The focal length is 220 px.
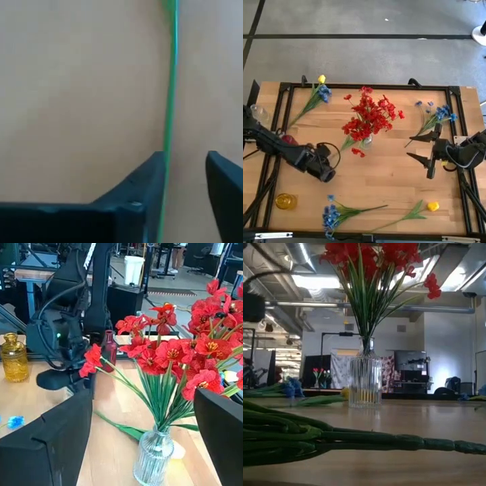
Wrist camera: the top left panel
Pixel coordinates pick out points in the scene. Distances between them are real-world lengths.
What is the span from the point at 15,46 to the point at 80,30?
0.042 metres

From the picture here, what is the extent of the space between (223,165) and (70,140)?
9.3cm

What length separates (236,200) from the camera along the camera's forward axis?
66 mm

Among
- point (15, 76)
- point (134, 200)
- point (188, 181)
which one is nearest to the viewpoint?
point (134, 200)

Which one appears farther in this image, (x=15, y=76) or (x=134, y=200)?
(x=15, y=76)

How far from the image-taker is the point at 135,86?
5.42 inches

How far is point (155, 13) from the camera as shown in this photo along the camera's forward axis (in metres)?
0.140

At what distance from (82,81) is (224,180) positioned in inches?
4.04

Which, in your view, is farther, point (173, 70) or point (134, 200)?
point (173, 70)

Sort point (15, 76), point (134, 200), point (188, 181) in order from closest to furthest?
point (134, 200), point (188, 181), point (15, 76)

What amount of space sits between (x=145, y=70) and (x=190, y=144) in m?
0.054

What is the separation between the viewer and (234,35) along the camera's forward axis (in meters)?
0.132

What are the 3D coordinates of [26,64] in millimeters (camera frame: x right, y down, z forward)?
(-59, -36, 149)

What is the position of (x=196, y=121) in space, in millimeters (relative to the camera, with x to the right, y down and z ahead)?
(46, 0, 130)

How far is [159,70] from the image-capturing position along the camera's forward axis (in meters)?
0.136

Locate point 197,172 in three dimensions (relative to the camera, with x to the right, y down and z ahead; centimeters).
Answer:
(4.6, 3.2, 12.7)

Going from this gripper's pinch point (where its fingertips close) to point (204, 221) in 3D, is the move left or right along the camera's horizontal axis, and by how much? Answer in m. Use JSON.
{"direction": "right", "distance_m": 0.021}

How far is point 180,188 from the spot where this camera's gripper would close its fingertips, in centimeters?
3.1

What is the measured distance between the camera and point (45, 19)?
0.150m

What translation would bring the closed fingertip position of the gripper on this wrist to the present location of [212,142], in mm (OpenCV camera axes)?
(27, -8, 22)

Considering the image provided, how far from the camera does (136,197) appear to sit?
65 millimetres

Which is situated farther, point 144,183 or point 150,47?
point 150,47

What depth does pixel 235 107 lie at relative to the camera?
0.128 metres

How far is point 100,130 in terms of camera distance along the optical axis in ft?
0.453

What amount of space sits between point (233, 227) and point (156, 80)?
0.305ft

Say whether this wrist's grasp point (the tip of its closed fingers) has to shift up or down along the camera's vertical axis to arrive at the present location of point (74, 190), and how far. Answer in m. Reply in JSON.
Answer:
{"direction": "down", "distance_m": 0.021}
